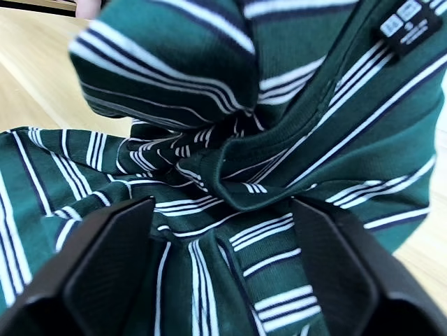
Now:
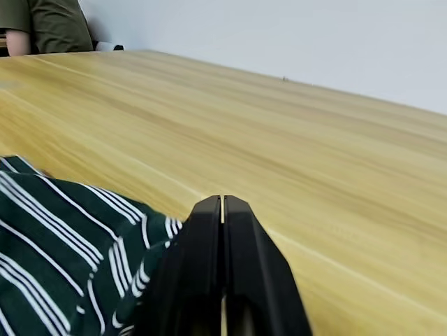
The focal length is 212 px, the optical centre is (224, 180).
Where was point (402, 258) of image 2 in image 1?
out of view
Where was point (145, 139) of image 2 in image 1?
hidden
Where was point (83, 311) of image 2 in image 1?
moved
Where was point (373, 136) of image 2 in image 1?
out of view
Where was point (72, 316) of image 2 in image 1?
moved
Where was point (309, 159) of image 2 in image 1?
out of view
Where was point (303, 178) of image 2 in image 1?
out of view
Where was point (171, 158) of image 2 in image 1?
hidden
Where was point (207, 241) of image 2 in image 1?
on the gripper
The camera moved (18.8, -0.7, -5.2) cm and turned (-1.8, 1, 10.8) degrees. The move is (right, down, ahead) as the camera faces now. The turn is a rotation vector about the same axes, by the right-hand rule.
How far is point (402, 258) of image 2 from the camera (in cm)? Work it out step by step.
Match in image 1: out of view, so can't triangulate
Depth by eye ≈ 17.9 cm
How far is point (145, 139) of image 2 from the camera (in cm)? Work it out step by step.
Match in image 1: hidden, so can't triangulate
Depth by eye ≈ 32.4 cm
